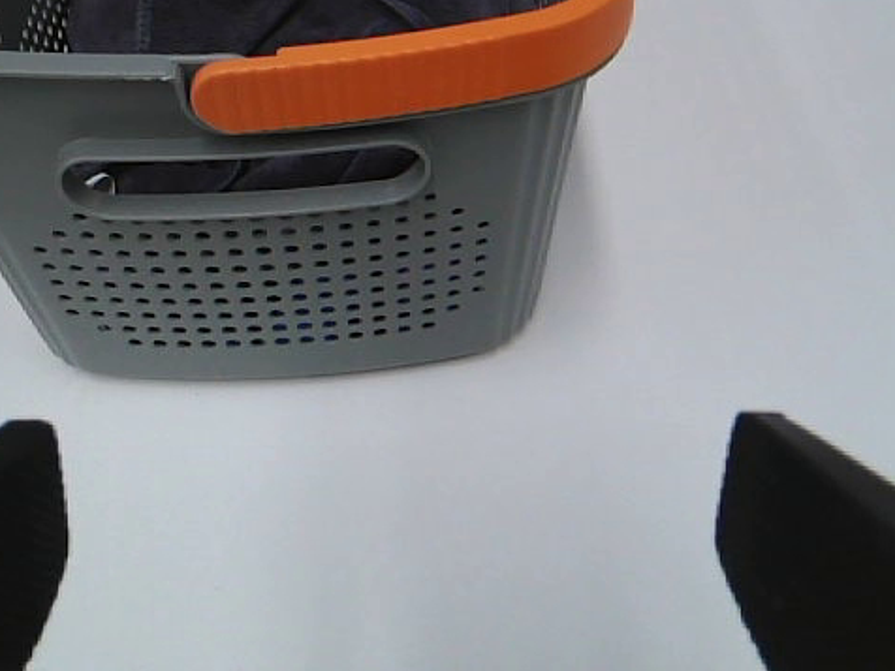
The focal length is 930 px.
Camera view: the perforated grey basket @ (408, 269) left or right of the gripper?
[1] right
[2] left
[1]
How far forward until the jaws are level with the perforated grey basket?
[1] 85 millimeters
[2] 227 millimeters
[3] 139 millimeters
[4] 52 millimeters
[2]
